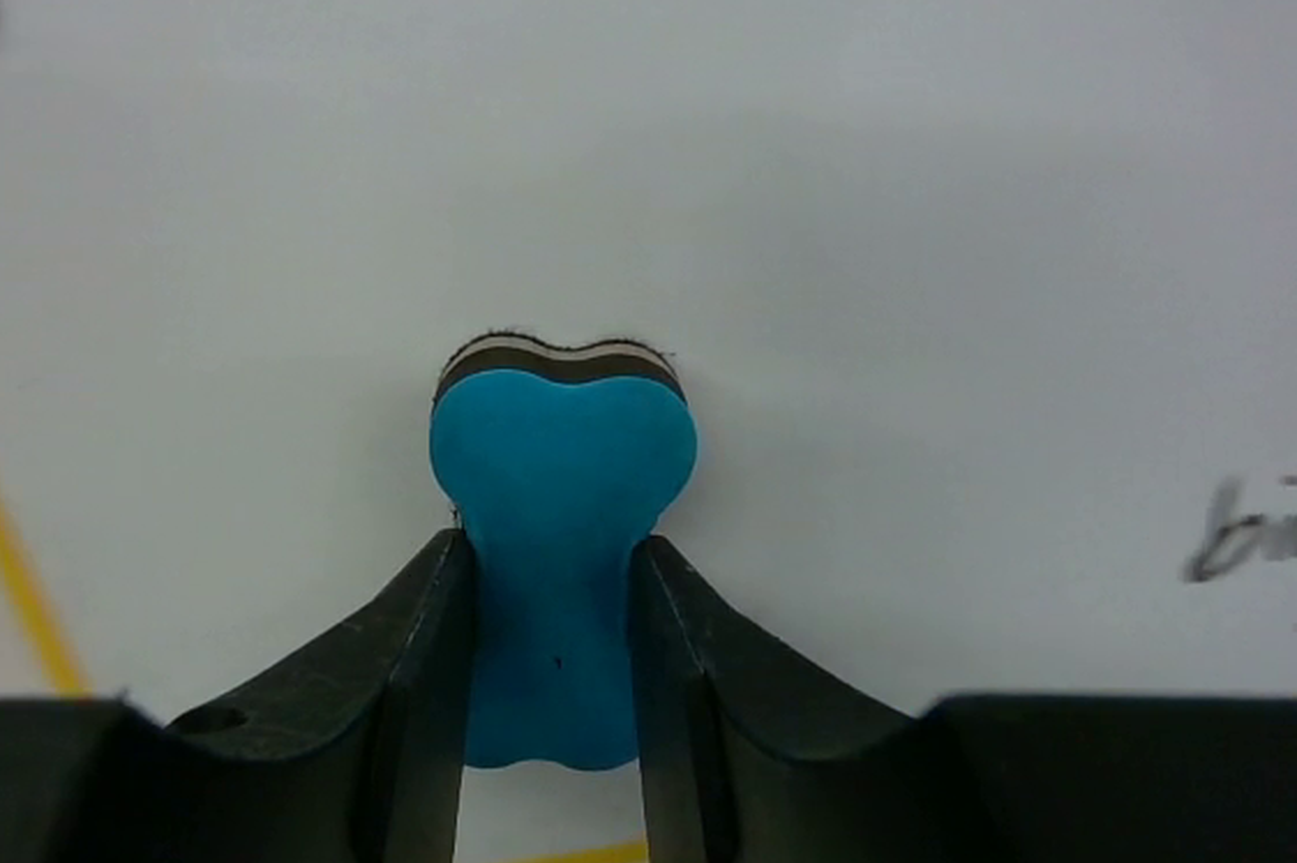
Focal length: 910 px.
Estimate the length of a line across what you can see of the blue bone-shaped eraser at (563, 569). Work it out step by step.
Real size ≈ 6.8 cm
Edges: (563, 349), (563, 764)
Apparent size = 764 − 349 = 415 px
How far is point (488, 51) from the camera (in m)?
0.272
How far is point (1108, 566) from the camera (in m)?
0.223
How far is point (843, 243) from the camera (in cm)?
24.9
